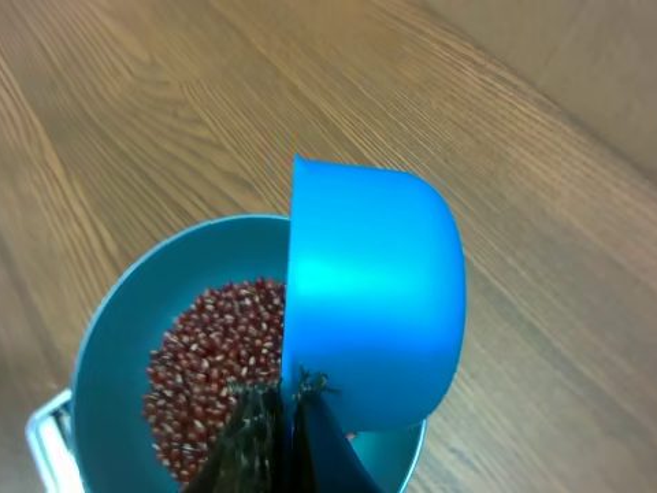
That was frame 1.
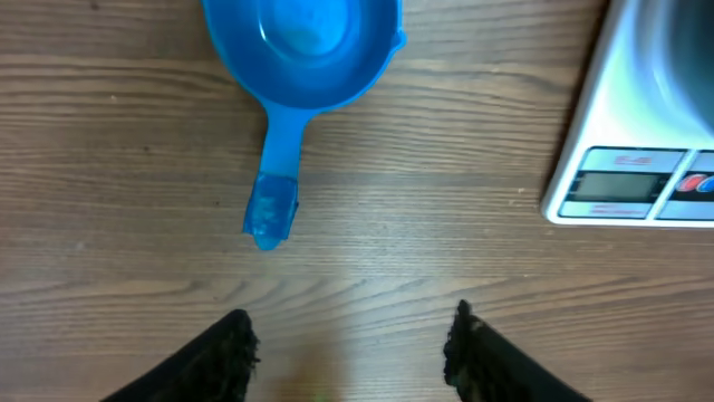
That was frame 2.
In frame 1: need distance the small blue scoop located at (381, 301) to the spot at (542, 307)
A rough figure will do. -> They're about 265 mm apart.
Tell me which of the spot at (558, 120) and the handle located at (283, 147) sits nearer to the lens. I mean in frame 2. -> That would be the handle located at (283, 147).
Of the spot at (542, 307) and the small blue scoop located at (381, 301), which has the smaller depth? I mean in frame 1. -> It's the small blue scoop located at (381, 301).
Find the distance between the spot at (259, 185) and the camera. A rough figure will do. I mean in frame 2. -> Close to 196 mm.
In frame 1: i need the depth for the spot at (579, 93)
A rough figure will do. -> Its depth is about 377 mm.
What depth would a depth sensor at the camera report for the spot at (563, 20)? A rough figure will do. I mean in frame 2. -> Depth: 208 mm.
